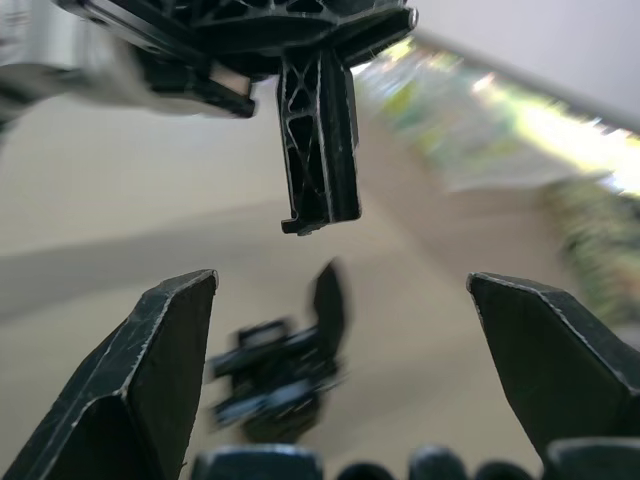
The z-distance from the camera to pixel (192,415) is 8.3 cm.
Measured from the camera, pixel (566,112) is 79.6 cm away.
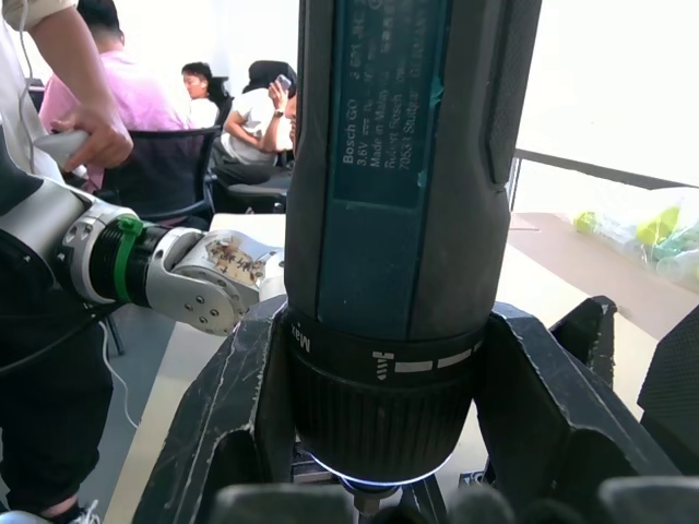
The z-distance from the camera to pixel (397,426) is 7.4 cm.
Measured from the camera, pixel (535,235) is 62.4 cm away.
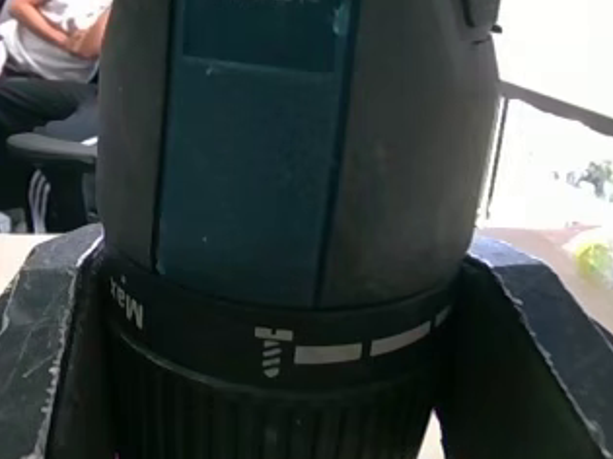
The z-distance from the camera to pixel (485,4) is 6.5 cm.
Measured from the camera, pixel (213,426) is 7.6 cm away.
